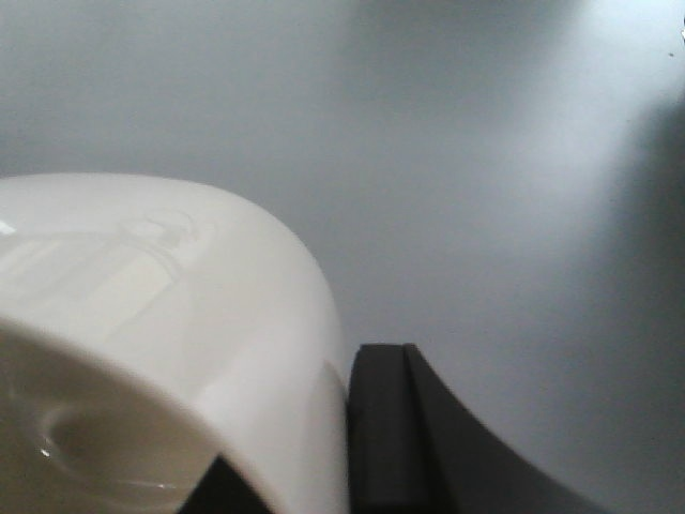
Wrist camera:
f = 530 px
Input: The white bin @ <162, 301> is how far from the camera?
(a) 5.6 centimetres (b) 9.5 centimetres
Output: b
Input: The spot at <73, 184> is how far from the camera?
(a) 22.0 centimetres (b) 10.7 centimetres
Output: a
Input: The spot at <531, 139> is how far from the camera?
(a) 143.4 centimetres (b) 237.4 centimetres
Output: a
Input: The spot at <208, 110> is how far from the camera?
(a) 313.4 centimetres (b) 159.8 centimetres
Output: b
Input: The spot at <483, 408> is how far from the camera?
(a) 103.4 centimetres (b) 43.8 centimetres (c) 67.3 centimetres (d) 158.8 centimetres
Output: a
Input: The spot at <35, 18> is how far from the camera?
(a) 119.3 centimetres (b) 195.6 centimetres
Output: b
